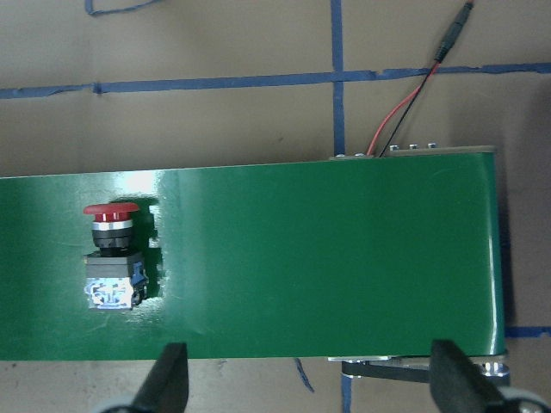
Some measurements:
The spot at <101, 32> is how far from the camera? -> 0.395 meters
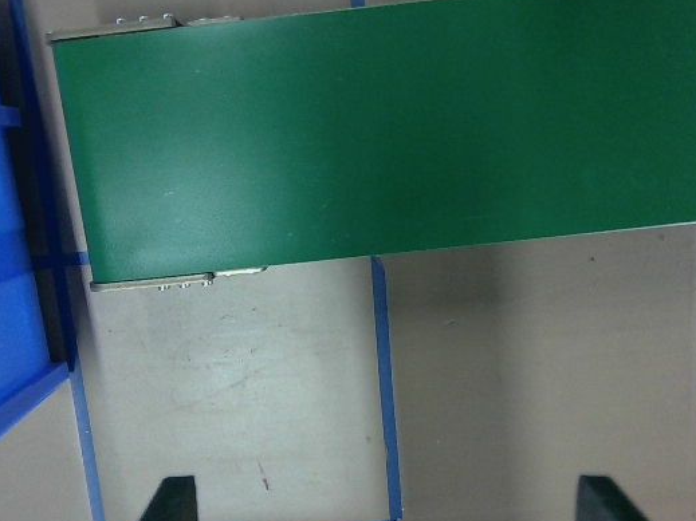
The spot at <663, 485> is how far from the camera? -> 0.494 meters
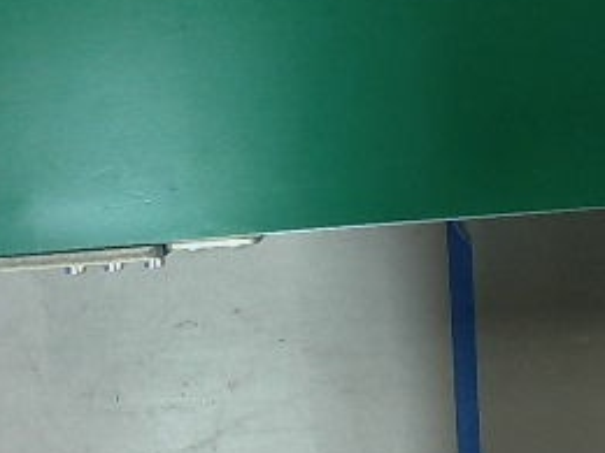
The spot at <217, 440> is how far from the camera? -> 0.470 meters
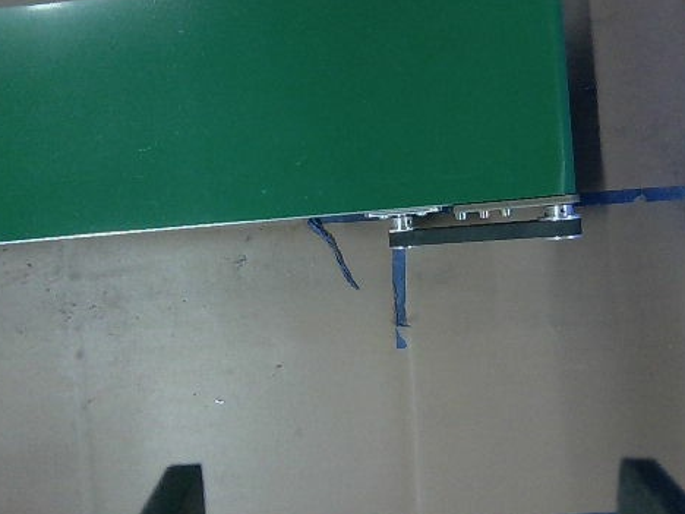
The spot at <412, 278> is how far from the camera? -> 0.502 meters
